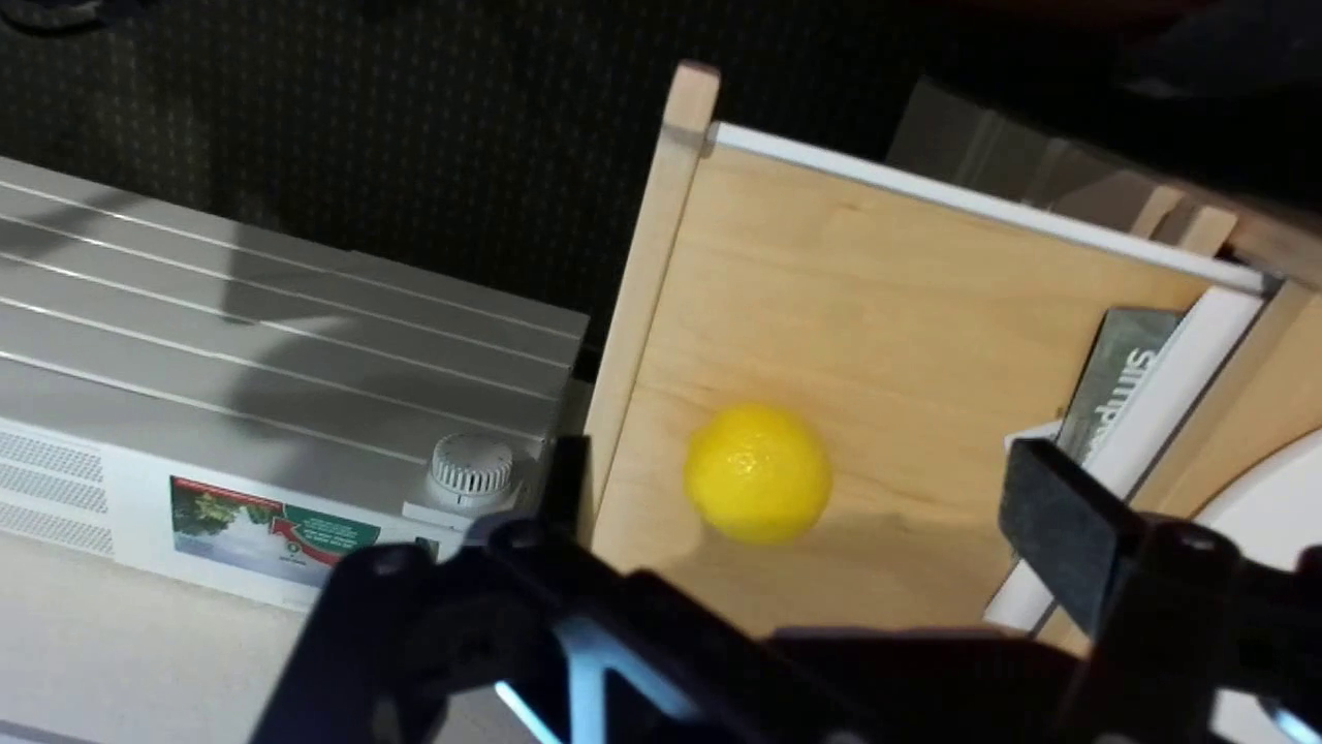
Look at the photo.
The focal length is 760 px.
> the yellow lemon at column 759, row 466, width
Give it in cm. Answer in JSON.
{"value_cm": 7.1}
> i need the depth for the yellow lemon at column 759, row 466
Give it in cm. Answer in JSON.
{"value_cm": 35.6}
